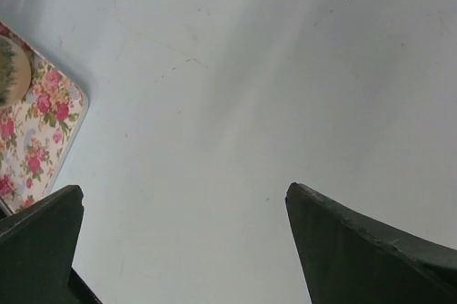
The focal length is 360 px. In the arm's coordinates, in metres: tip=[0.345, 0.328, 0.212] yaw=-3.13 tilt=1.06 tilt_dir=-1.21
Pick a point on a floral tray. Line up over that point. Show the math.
Floral tray: pixel (20, 155)
Going straight down, the gripper lands at: (301, 183)
Error right in the image ≈ -0.394 m
Error up in the image ≈ 0.040 m
Image right, in the arm's axes = (cos(yaw), sin(yaw)) = (cos(-3.13), sin(-3.13)) = (-1.000, -0.012)
Image up, in the arm's axes = (-sin(yaw), cos(yaw)) = (0.012, -1.000)
Move = error right × image right + error up × image up = -0.394 × (-1.000, -0.012) + 0.040 × (0.012, -1.000) = (0.394, -0.035) m
Goal = tip + move = (0.345, 0.328) + (0.394, -0.035) = (0.739, 0.293) m
Length of the move = √(0.394² + (-0.035)²) = 0.396 m
Lined up to begin with (within 0.02 m)? 0.396 ≥ 0.02, so no
